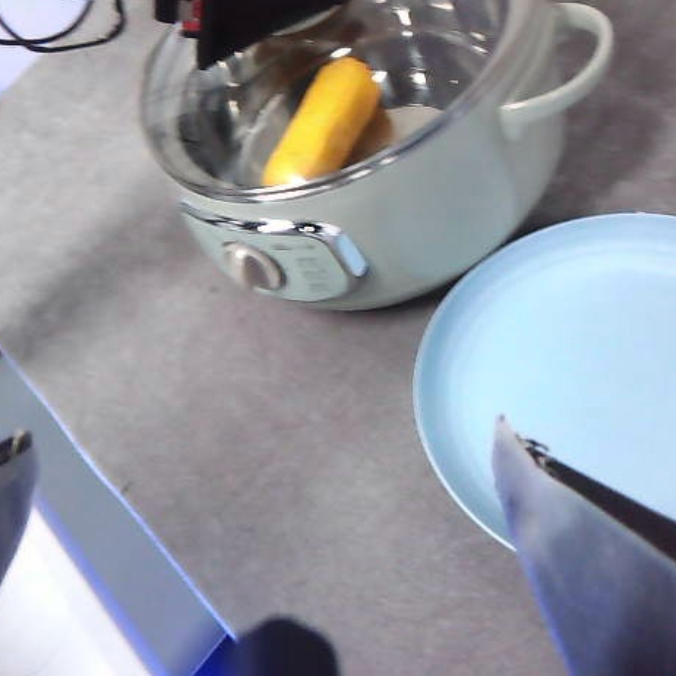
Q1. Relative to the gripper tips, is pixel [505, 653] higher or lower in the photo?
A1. Lower.

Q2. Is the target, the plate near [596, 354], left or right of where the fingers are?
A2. Right.

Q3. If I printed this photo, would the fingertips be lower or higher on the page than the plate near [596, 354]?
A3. Lower.

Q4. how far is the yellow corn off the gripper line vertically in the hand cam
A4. Up by 4.1 cm.

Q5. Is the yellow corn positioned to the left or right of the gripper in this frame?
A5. Right.

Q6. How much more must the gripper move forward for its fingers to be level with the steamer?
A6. 22.3 cm.

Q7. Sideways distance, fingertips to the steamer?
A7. Right by 5.6 cm.

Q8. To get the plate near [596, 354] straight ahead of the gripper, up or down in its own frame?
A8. Down.

